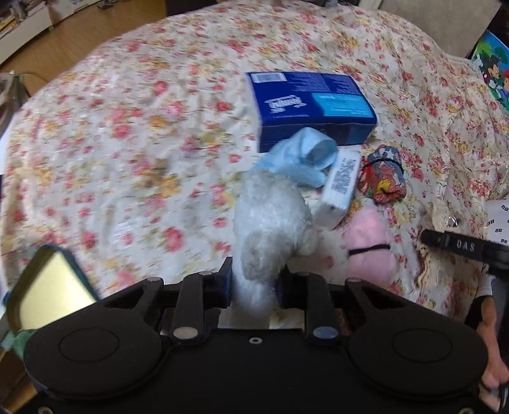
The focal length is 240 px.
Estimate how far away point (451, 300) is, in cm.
22.9
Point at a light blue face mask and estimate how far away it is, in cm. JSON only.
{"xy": [302, 156], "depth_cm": 21.9}
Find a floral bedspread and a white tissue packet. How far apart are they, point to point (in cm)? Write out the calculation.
Floral bedspread: pixel (127, 143), depth ≈ 25.7 cm
White tissue packet: pixel (339, 188), depth ≈ 20.8 cm
Offset in the image plane ≈ 24.4 cm
Depth offset = 25.7 - 20.8 = 4.9 cm
Distance = √(offset in the image plane² + depth offset²) = √(24.4² + 4.9²) = 24.9 cm
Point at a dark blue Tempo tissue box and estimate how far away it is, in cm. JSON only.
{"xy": [312, 105], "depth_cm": 24.3}
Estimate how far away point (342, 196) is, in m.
0.204
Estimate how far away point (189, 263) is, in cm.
22.3
